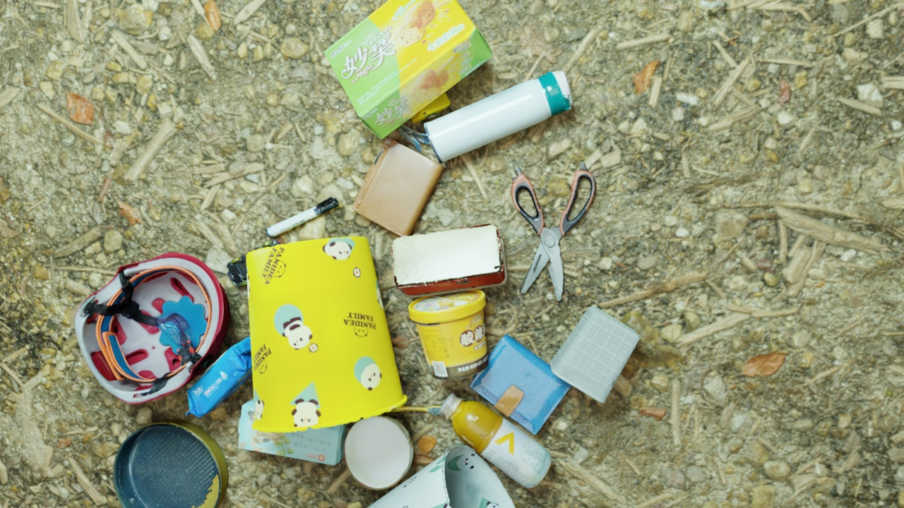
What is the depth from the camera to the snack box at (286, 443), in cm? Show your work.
Edge pixels: (238, 422), (343, 443)
Actual span parallel to the image plane ≈ 17.7 cm
Span in the image = √((343 - 238)² + (443 - 422)²) = 107 px
Focal length ≈ 650 px
Depth = focal length · actual span / span in the image = 650 · 17.7 / 107 = 107.5 cm
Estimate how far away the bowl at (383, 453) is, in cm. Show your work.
Edge pixels: (378, 416), (378, 490)
Actual span parallel to the image plane ≈ 12.0 cm
Span in the image = 490 - 416 = 74 px
Depth = focal length · actual span / span in the image = 650 · 12.0 / 74 = 105.4 cm
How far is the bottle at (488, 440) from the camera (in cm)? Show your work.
Edge pixels: (444, 400), (545, 475)
Actual span parallel to the image plane ≈ 19.7 cm
Span in the image = √((545 - 444)² + (475 - 400)²) = 126 px
Depth = focal length · actual span / span in the image = 650 · 19.7 / 126 = 101.6 cm
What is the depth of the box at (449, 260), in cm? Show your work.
Edge pixels: (393, 270), (504, 255)
Actual span parallel to the image plane ≈ 17.2 cm
Span in the image = √((504 - 393)² + (270 - 255)²) = 112 px
Depth = focal length · actual span / span in the image = 650 · 17.2 / 112 = 99.8 cm
